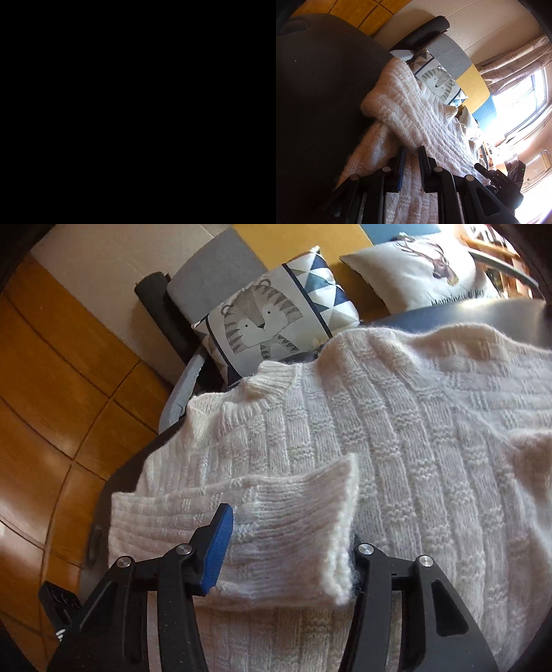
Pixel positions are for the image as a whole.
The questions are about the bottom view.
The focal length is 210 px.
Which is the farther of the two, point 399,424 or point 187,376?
point 187,376

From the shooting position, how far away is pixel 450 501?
76 millimetres

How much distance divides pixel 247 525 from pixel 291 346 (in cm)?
58.7

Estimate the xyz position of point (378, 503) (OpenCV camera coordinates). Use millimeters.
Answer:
(56, 27, 100)

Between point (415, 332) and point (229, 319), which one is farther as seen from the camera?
point (229, 319)

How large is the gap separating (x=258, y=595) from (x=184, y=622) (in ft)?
0.222

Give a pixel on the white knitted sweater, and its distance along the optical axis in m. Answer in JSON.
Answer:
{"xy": [397, 437], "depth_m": 0.109}

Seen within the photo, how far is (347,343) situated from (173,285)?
2.914 feet

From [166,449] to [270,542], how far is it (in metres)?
0.229

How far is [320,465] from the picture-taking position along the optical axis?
13.2 centimetres

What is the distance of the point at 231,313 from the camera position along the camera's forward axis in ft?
1.880

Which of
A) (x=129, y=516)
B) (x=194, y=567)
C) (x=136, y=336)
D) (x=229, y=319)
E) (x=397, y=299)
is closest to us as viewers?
(x=194, y=567)

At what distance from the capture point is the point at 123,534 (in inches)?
9.04

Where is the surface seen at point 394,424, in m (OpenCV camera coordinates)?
(0.074, -0.017, 0.114)

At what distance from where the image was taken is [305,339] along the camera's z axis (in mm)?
566

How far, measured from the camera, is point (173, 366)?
3.797 feet

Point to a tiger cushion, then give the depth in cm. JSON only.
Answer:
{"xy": [272, 321], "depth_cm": 55.2}

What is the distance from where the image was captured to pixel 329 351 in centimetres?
17.5

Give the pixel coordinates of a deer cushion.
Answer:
[424, 265]

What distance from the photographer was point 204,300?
2.069 ft
